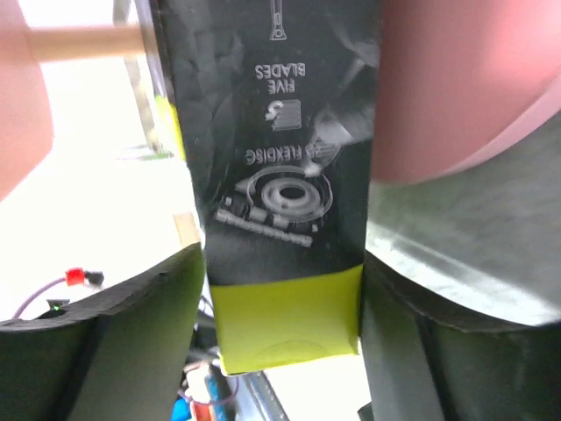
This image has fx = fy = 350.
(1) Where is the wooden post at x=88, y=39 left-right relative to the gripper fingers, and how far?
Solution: 7.2 inches to the left
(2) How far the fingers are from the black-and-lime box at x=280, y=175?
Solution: 2.2 inches
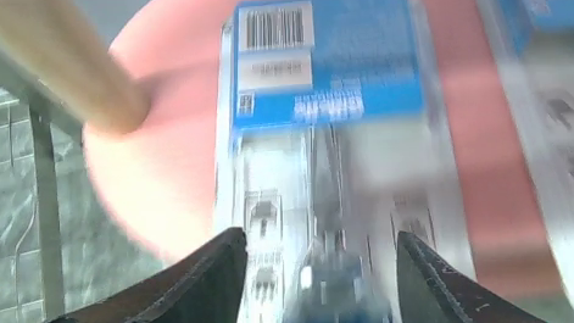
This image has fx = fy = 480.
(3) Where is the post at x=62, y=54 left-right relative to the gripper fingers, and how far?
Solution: 3.9 inches to the left
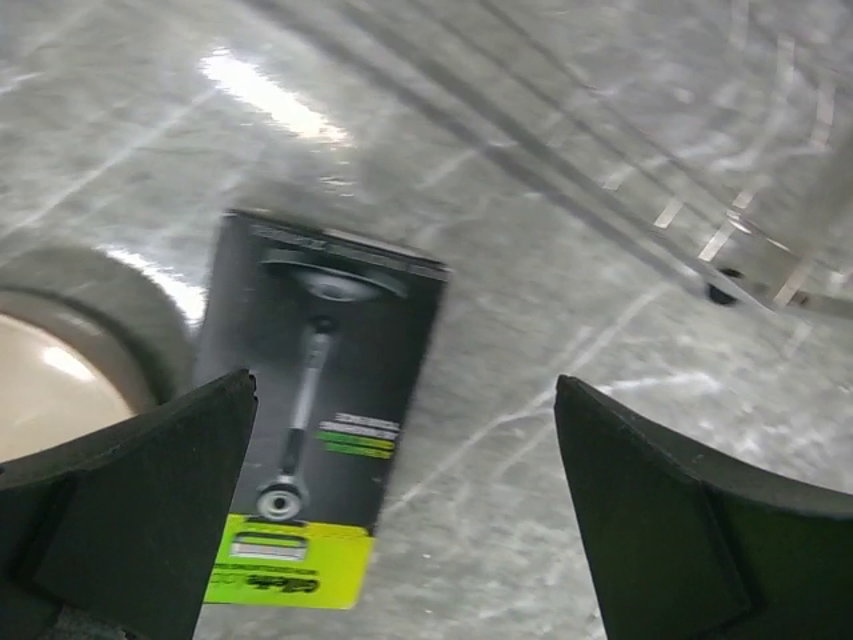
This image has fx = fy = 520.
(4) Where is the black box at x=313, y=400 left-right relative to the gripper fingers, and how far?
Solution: 1.7 inches to the left
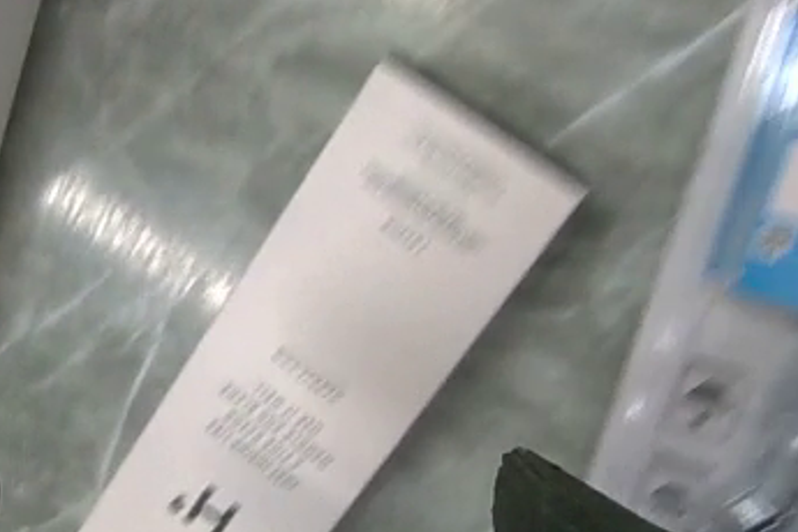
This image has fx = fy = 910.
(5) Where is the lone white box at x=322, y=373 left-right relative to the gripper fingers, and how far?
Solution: 0.7 inches to the right
